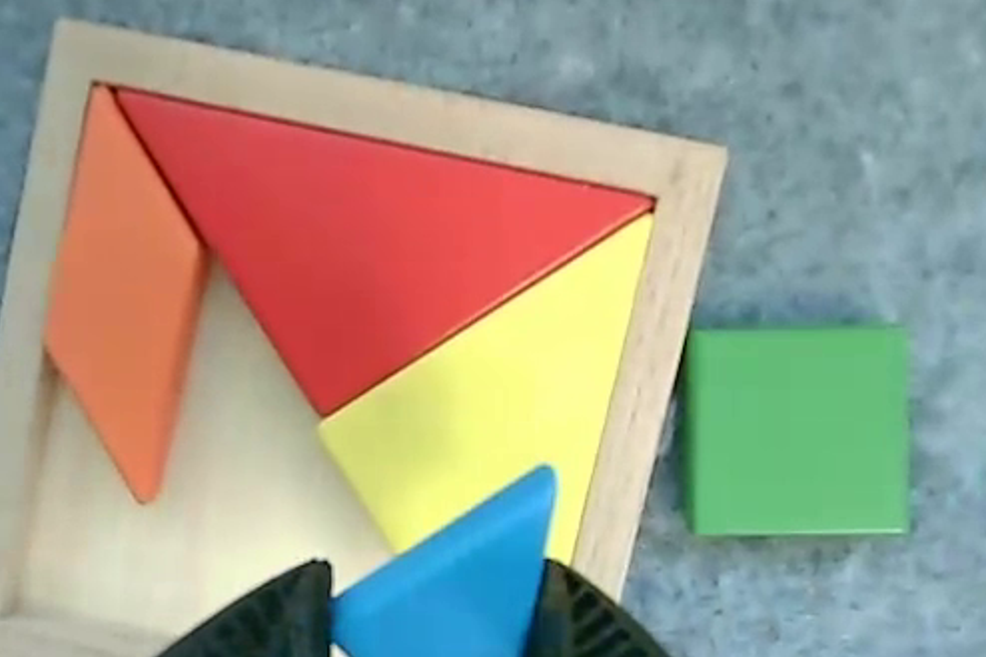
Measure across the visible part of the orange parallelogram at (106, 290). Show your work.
True size ~ 2.7 cm
Opposite edges: (51, 278), (198, 310)
Apparent size = sqrt((198 - 51)**2 + (310 - 278)**2) = 150 px
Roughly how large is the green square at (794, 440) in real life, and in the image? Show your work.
True size ~ 3.5 cm
Opposite edges: (793, 327), (796, 533)
Apparent size = sqrt((796 - 793)**2 + (533 - 327)**2) = 206 px
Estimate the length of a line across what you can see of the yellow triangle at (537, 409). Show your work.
True size ~ 3.5 cm
Opposite edges: (480, 320), (588, 487)
Apparent size = sqrt((588 - 480)**2 + (487 - 320)**2) = 199 px
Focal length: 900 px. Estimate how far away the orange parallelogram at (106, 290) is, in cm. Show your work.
Distance from the camera = focal length * true size / apparent size = 900 * 2.7 / 150 = 16.2 cm
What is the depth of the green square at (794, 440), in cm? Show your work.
Distance from the camera = focal length * true size / apparent size = 900 * 3.5 / 206 = 15.3 cm
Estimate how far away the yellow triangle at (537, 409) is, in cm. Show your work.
Distance from the camera = focal length * true size / apparent size = 900 * 3.5 / 199 = 15.8 cm
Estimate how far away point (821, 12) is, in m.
0.16
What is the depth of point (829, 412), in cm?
15.2
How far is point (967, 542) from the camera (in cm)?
16.1
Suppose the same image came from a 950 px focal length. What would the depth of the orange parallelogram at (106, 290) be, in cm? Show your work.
Distance from the camera = focal length * true size / apparent size = 950 * 2.7 / 150 = 17.1 cm
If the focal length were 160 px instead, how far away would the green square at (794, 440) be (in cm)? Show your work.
Distance from the camera = focal length * true size / apparent size = 160 * 3.5 / 206 = 2.7 cm
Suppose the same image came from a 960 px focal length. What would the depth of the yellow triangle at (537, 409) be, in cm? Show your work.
Distance from the camera = focal length * true size / apparent size = 960 * 3.5 / 199 = 16.9 cm
